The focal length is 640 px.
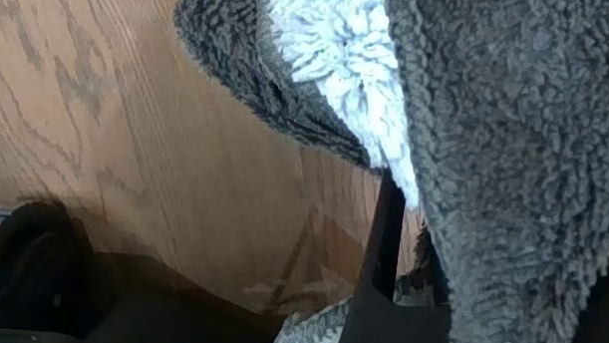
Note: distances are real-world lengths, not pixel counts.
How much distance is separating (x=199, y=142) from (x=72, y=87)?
3.99 inches

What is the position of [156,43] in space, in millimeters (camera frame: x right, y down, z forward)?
(-104, -93, 483)

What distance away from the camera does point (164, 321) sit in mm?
549

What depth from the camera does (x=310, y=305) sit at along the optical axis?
57.4 centimetres

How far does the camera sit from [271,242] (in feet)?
1.80

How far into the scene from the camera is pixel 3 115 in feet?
1.76

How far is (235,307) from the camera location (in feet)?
1.94

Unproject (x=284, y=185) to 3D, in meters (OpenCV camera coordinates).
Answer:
(-0.013, 0.011, 0.521)

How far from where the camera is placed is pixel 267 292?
57.6 cm

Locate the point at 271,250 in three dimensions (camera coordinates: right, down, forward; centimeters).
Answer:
(-2.5, 6.6, 55.4)

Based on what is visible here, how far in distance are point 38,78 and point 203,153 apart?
0.13 m

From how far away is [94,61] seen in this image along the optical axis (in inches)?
19.65

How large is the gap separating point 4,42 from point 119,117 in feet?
0.31

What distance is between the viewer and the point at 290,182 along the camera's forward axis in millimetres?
518

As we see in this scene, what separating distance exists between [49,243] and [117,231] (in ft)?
0.18

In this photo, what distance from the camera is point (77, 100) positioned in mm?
518
